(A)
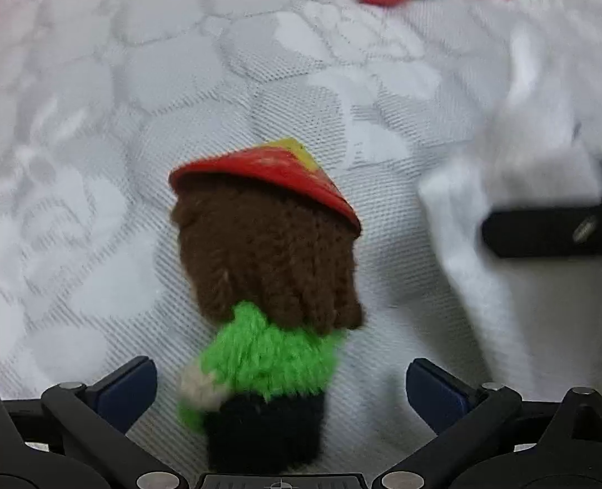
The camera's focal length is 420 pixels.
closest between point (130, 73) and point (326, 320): Point (326, 320).
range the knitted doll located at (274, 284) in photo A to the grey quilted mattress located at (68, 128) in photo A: 17.5 cm.
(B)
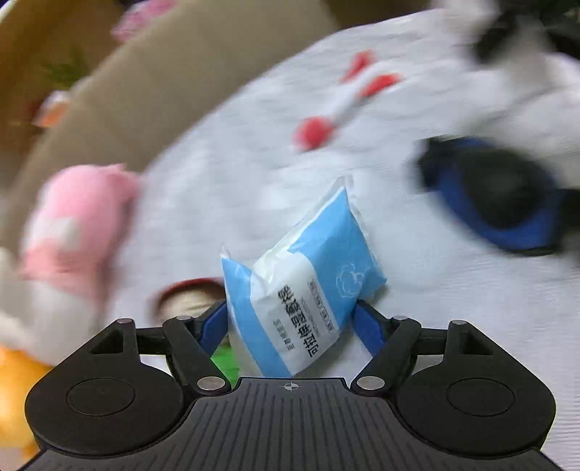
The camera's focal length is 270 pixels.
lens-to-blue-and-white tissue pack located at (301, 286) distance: 12.0 cm.
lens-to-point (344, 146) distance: 28.9 cm.
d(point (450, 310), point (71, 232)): 42.4 cm.
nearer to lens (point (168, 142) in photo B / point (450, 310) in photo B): Point (450, 310) in photo B.
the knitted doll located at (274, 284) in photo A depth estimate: 12.2 cm.
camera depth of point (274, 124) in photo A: 21.9 cm.
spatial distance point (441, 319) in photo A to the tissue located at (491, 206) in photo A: 6.8 cm.
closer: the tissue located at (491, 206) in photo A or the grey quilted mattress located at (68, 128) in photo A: The tissue.
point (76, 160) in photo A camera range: 20.2 cm.
